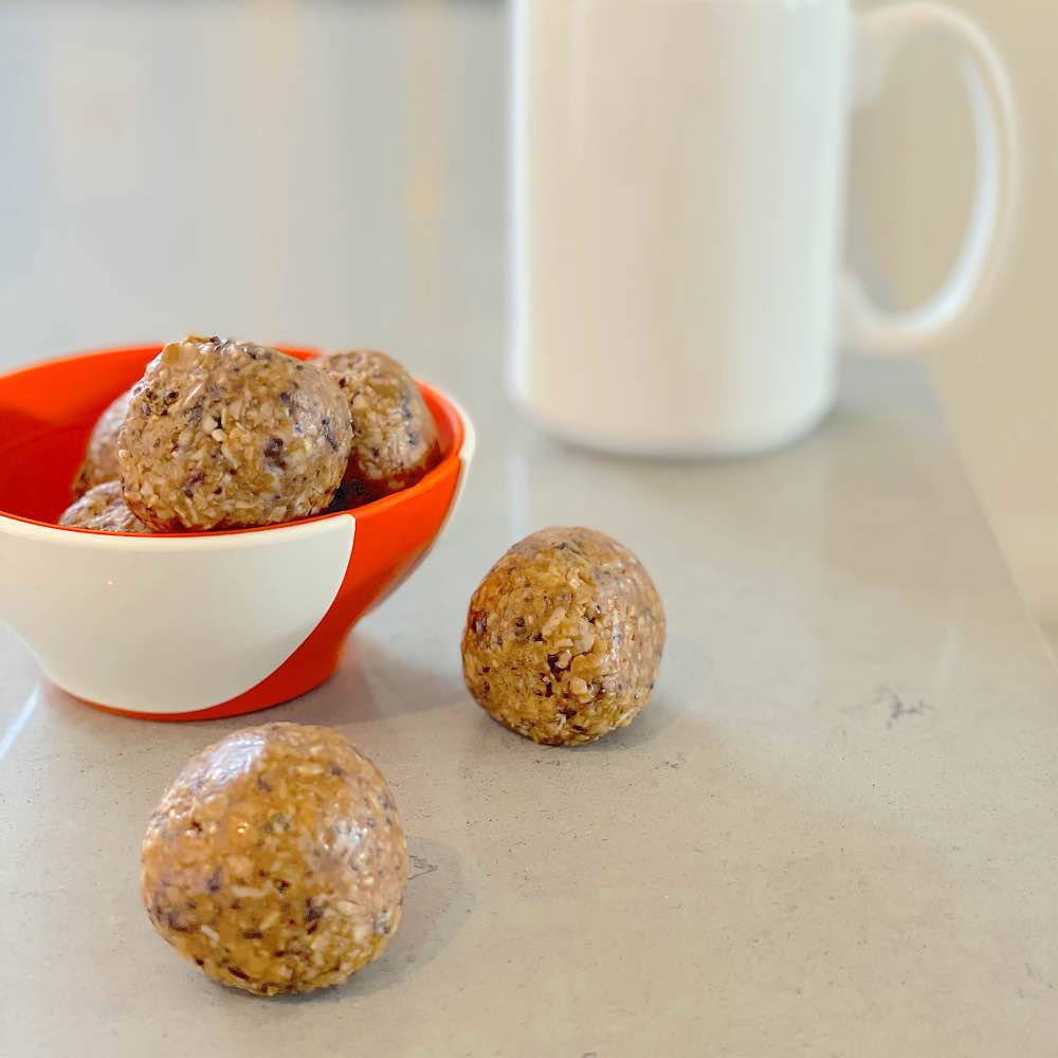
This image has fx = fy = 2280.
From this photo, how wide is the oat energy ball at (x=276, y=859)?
Just about 4.0 centimeters.
